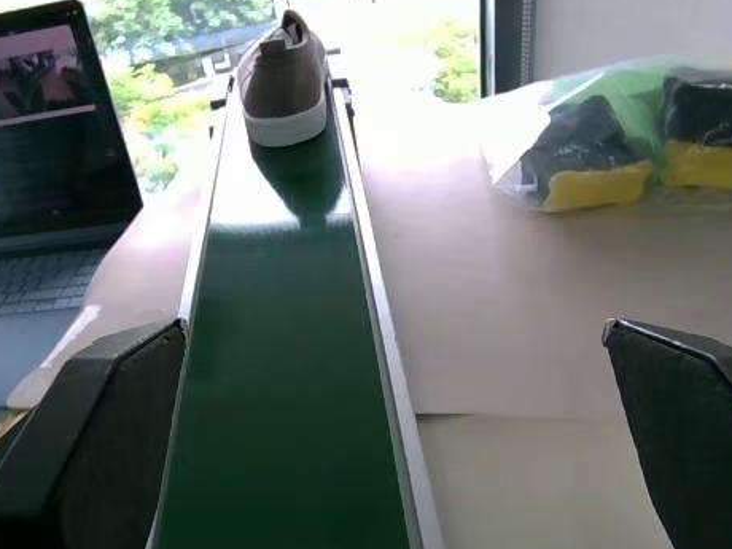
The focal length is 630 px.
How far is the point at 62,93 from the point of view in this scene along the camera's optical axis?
21.25 inches

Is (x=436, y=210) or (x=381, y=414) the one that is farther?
(x=436, y=210)

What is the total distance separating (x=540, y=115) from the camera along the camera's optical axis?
0.427 metres

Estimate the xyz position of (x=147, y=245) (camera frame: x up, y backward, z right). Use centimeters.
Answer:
(1.8, -38.2, -13.5)

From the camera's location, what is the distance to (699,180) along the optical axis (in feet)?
1.377

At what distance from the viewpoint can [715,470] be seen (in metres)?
0.075

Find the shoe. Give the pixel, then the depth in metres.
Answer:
[285,78], 0.381 metres

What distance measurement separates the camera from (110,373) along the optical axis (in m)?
0.073

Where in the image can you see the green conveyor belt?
(276, 454)

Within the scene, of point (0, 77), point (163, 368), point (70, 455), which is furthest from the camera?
point (0, 77)

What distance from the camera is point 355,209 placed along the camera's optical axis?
0.984ft

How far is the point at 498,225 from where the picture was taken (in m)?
0.411

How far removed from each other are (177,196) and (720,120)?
0.356 m

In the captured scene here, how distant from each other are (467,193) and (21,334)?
1.133ft

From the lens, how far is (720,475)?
7.4cm

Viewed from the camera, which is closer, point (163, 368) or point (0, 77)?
point (163, 368)

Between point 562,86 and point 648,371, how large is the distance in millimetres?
392

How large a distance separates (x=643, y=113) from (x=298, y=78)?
0.226 meters

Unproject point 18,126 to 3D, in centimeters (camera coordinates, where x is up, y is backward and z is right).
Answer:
(13.2, -54.8, -30.8)
